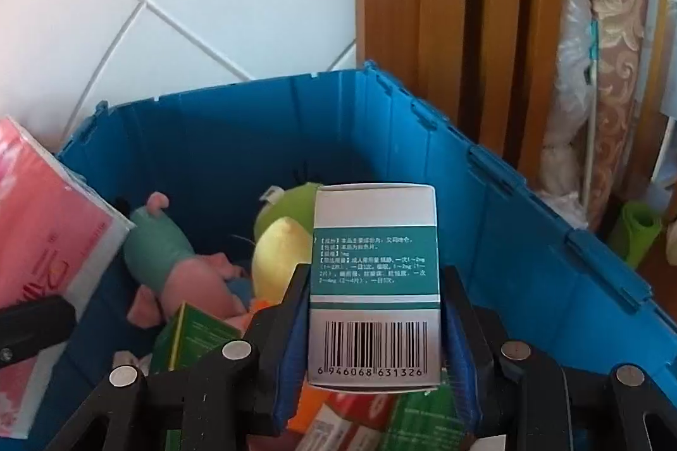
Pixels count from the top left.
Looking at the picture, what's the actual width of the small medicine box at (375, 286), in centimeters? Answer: 3.5 centimeters
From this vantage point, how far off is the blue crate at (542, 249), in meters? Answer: 0.223 meters
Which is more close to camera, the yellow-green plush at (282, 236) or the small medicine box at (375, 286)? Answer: the small medicine box
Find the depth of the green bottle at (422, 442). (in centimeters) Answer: 18.7 centimeters
